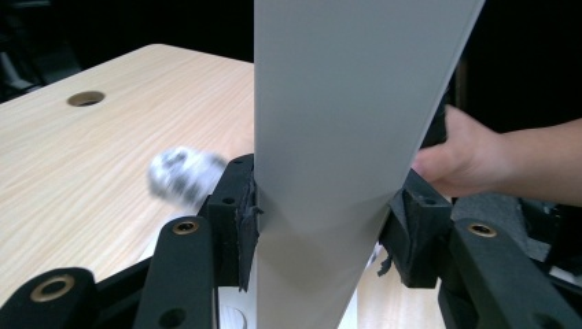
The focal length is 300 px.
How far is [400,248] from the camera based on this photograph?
8.3 centimetres

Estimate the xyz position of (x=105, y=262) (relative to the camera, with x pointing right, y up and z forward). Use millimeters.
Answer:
(-153, -81, 244)

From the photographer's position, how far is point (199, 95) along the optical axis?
0.47 meters

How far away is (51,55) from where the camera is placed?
1921mm

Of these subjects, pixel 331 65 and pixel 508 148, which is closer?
pixel 331 65

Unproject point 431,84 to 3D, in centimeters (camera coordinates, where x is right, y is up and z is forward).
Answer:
(3.1, 1.8, 6.4)

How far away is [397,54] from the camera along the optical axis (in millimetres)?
61

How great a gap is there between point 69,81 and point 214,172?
0.45 metres

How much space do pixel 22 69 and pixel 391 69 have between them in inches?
83.64

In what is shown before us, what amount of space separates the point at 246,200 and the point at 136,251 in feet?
0.72

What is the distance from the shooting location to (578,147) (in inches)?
9.57

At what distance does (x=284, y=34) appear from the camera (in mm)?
61

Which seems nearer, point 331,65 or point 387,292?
point 331,65

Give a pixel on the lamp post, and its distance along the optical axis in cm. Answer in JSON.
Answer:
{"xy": [343, 137], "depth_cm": 7.4}

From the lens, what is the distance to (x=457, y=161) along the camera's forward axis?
0.648 ft

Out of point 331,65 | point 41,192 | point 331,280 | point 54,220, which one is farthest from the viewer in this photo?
point 41,192

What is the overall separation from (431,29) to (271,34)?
0.03 meters

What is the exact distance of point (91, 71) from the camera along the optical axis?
510mm
